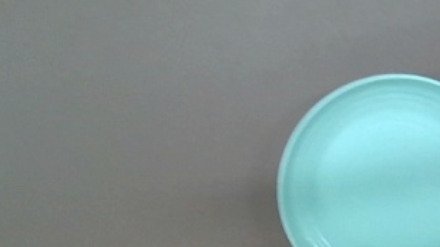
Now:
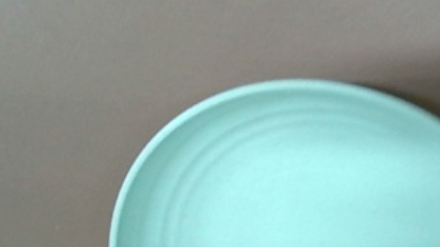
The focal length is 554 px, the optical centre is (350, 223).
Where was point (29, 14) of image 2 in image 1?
[219, 64]
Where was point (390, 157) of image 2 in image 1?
[420, 111]
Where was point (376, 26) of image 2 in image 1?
[406, 52]
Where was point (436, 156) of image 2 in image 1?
out of view
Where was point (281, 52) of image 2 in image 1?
[361, 69]
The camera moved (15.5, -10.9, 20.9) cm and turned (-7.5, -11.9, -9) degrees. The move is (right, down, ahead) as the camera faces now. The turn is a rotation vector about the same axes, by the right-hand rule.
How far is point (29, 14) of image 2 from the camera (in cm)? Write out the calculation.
Same point in image 1: (219, 64)
Lens distortion: small
Without the rotation = (219, 64) rotated by (7.5, 11.9, 9) degrees = (365, -24)
Shift in x = 365 - 29 = 336 px
Pixels from centre = 365 - 350 = 15 px
Depth = (focal length * move right - pixels from centre * move ahead) / shift = (554 * 15.5 - 15 * 20.9) / 336 = (8587 - 313.5) / 336 = 8273.5 / 336 = 24.6 cm
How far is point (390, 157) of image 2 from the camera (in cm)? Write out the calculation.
Same point in image 1: (420, 111)
Lens distortion: small
Without the rotation = (420, 111) rotated by (7.5, 11.9, 9) degrees = (571, 48)
Shift in x = 571 - 390 = 181 px
Pixels from centre = 571 - 350 = 221 px
Depth = (focal length * move right - pixels from centre * move ahead) / shift = (554 * 15.5 - 221 * 20.9) / 181 = (8587 - 4618.9) / 181 = 3968.1 / 181 = 21.9 cm
